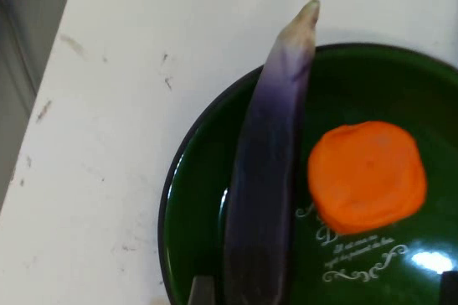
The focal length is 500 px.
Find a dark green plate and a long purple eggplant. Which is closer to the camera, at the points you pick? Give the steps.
Dark green plate: pixel (194, 196), depth: about 32.7 cm
Long purple eggplant: pixel (265, 202), depth: about 28.1 cm
Comparison: 28.1 < 32.7
Closer to the camera: long purple eggplant
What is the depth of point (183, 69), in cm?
35.8
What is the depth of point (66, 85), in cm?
37.5
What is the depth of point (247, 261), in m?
0.285
